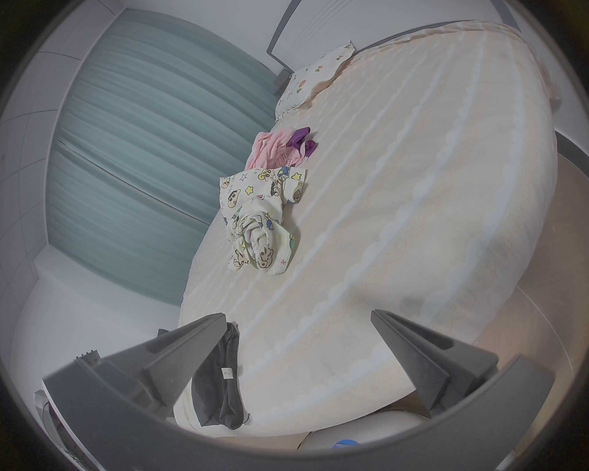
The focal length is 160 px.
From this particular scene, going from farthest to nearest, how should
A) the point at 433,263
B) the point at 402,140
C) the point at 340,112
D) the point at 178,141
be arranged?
the point at 178,141, the point at 340,112, the point at 402,140, the point at 433,263

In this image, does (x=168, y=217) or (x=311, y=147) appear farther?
(x=168, y=217)

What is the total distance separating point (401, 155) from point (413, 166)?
3.0 cm

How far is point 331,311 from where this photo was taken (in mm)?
162

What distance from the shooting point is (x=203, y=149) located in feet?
4.210

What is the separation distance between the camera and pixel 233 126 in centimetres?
127.3

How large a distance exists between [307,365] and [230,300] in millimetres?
288

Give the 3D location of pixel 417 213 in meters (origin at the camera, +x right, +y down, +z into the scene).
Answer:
(0.121, -0.022, 0.132)

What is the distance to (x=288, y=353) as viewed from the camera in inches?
6.99

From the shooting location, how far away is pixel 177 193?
1387mm

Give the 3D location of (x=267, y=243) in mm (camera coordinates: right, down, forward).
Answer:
(-44, 13, 256)

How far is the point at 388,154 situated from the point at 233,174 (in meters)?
1.598

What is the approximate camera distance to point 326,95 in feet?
1.627

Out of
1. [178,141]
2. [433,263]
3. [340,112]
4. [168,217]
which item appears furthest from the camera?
[168,217]

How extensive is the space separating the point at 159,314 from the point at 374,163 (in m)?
2.918

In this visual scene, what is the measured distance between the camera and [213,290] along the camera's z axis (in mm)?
520

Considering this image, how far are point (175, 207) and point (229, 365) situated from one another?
174.8 centimetres

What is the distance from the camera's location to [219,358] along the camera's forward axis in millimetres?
247

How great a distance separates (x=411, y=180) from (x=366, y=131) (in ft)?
0.518

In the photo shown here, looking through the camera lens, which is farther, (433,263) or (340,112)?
(340,112)

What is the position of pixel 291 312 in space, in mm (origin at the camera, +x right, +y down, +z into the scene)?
(-3, 105, 207)

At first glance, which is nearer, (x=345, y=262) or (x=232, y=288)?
(x=345, y=262)

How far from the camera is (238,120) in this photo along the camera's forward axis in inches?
49.35
